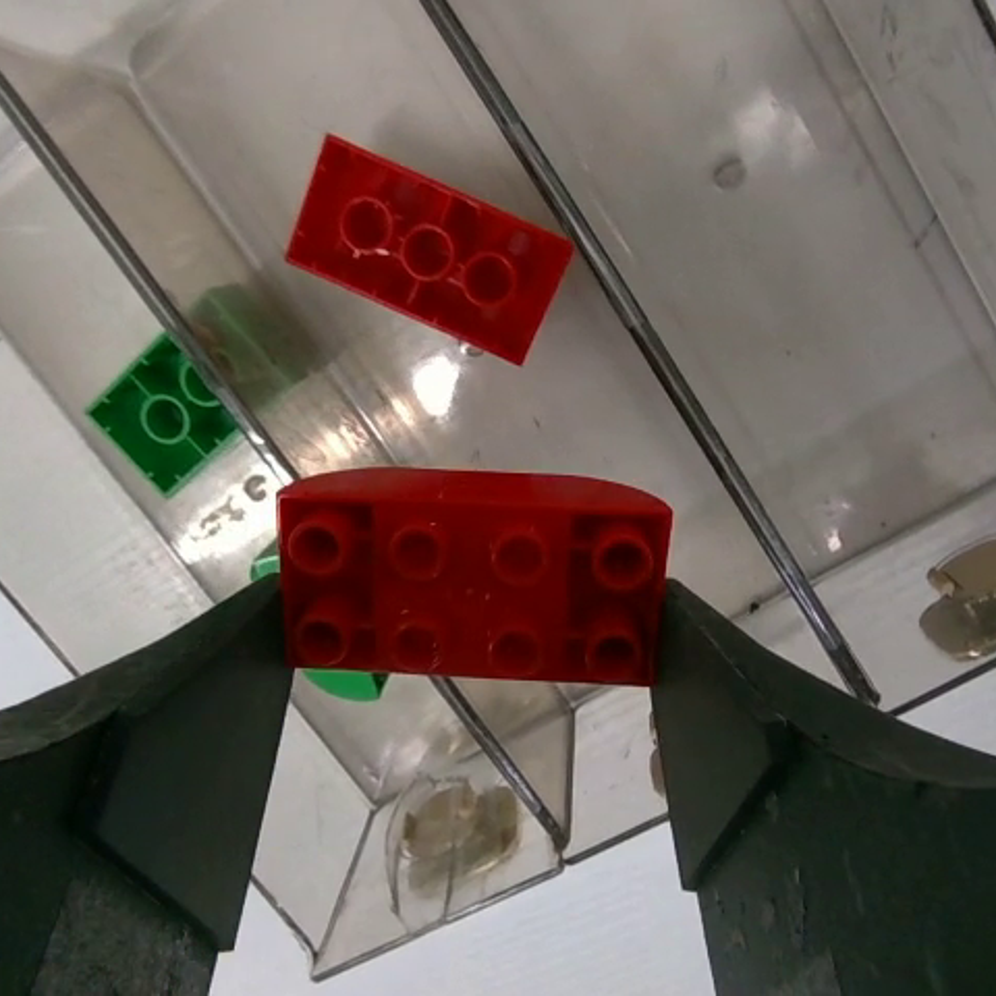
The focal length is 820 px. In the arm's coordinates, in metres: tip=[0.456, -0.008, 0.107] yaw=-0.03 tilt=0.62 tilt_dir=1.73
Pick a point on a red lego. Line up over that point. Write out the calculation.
Red lego: pixel (472, 575)
Going straight down, the gripper lands at: (469, 596)
Gap right in the image: about 0.004 m
Gap up in the image: about 0.009 m
Image right, in the arm's axes = (cos(yaw), sin(yaw)) = (cos(-0.03), sin(-0.03)) = (1.000, -0.030)
Image up, in the arm's axes = (-sin(yaw), cos(yaw)) = (0.030, 1.000)
Move = gap right * image right + gap up * image up = 0.004 * (1.000, -0.030) + 0.009 * (0.030, 1.000) = (0.004, 0.009) m
Goal = tip + move = (0.456, -0.008) + (0.004, 0.009) = (0.460, 0.001) m
Distance to move = sqrt(0.004^2 + 0.009^2) = 0.010 m
Lined up already (within 0.02 m)? 0.010 < 0.02, so yes
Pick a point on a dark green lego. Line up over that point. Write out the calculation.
Dark green lego: pixel (164, 413)
Going straight down, the gripper lands at: (469, 596)
Gap right in the image: about -0.096 m
Gap up in the image: about 0.020 m
Image right, in the arm's axes = (cos(yaw), sin(yaw)) = (cos(-0.03), sin(-0.03)) = (1.000, -0.030)
Image up, in the arm's axes = (-sin(yaw), cos(yaw)) = (0.030, 1.000)
Move = gap right * image right + gap up * image up = -0.096 * (1.000, -0.030) + 0.020 * (0.030, 1.000) = (-0.095, 0.023) m
Goal = tip + move = (0.456, -0.008) + (-0.095, 0.023) = (0.361, 0.015) m
Distance to move = sqrt((-0.095)^2 + 0.023^2) = 0.098 m
Lined up already (within 0.02 m)? 0.098 >= 0.02, so no
